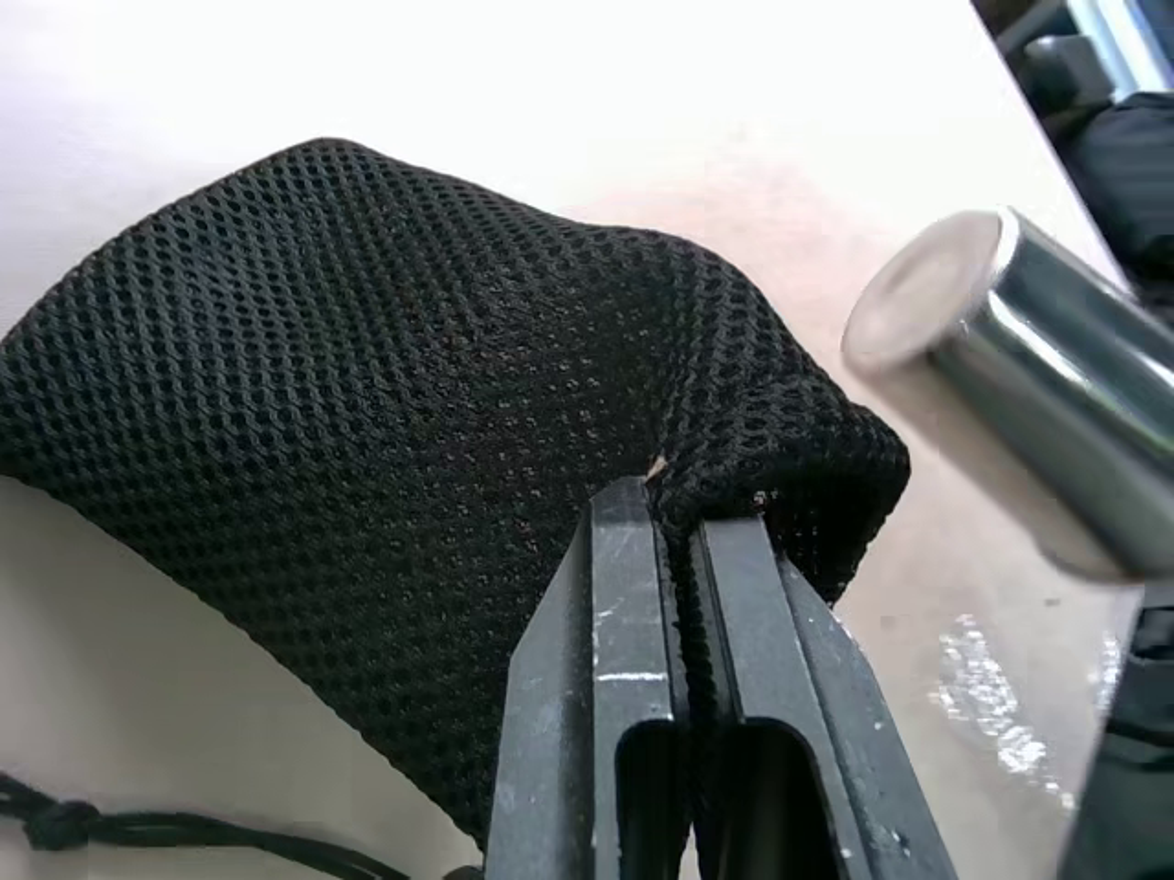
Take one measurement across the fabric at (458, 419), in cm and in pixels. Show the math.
Physical size: about 8.2 cm
Edges: (275, 656), (608, 227)
Size in the image = sqrt((608 - 275)^2 + (656 - 227)^2) = 543 px
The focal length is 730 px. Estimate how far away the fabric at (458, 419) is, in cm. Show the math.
Depth = focal length * physical size / size in the image = 730 * 8.2 / 543 = 11.0 cm
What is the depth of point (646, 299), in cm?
10.5
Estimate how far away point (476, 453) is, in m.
0.107
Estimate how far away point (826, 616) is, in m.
0.067
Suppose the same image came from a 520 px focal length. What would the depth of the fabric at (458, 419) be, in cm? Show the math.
Depth = focal length * physical size / size in the image = 520 * 8.2 / 543 = 7.9 cm
